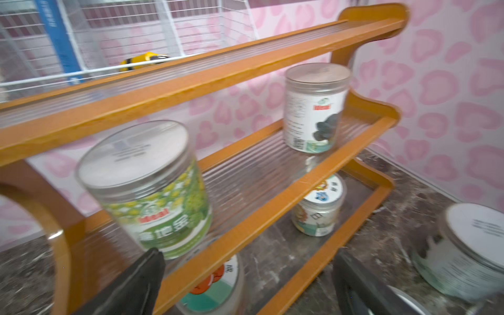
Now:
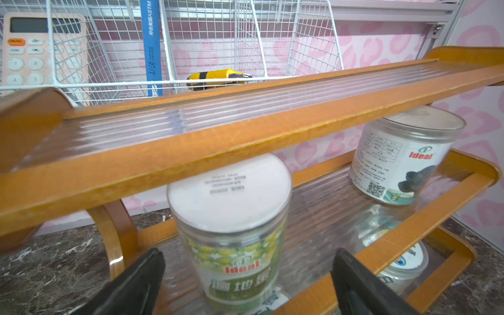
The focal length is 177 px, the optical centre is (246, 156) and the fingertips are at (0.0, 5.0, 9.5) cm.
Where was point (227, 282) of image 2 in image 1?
[147, 232]
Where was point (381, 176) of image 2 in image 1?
[299, 130]
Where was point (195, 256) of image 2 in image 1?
[112, 216]
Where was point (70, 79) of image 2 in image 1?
out of view
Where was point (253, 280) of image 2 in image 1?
[171, 226]
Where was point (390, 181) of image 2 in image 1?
[307, 133]
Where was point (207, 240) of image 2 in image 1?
[108, 197]
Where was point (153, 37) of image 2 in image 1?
[58, 29]
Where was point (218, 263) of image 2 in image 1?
[130, 216]
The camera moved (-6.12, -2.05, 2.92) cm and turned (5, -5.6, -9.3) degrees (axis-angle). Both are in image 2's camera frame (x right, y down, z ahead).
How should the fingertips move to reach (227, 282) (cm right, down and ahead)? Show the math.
Match in image 1: (147, 232)
Lens distortion: small
With the camera's turn undone = (147, 232) rotated by (-5, 5.6, 9.3) degrees = (154, 231)
Shift in x = 154 − 227 = -73 px
Pixels from centre = 154 − 246 = -92 px
Depth = (focal length × move right − pixels from centre × move ahead) ÷ shift = (177 × (-6.12) − (-92) × 2.92) ÷ (-73) = (-1083.24 − (-268.64)) ÷ (-73) = -814.6 ÷ (-73) = 11.2 cm
Right of the camera ≈ -1.2 cm
Down from the camera ≈ 7.5 cm
Offset = (right, down, depth) − fingertips = (-1.2, 7.5, 11.2) − (0.0, 5.0, 9.5) = (-1.2, 2.5, 1.7) cm
Between the fingers? no
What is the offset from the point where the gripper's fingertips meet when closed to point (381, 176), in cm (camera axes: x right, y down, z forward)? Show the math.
Match in image 1: (299, 130)
Lens distortion: small
With the camera's turn undone = (299, 130) rotated by (-5, 5.6, 9.3) degrees = (320, 155)
Shift in x = 320 − 381 = -61 px
Pixels from centre = 320 − 246 = 74 px
Depth = (focal length × move right − pixels from centre × move ahead) ÷ shift = (177 × (-6.12) − 74 × 2.92) ÷ (-61) = (-1083.24 − 216.08) ÷ (-61) = -1299.32 ÷ (-61) = 21.3 cm
Right of the camera ≈ 16.3 cm
Down from the camera ≈ 2.2 cm
Offset = (right, down, depth) − fingertips = (16.3, 2.2, 21.3) − (0.0, 5.0, 9.5) = (16.3, -2.8, 11.8) cm
Between the fingers? no
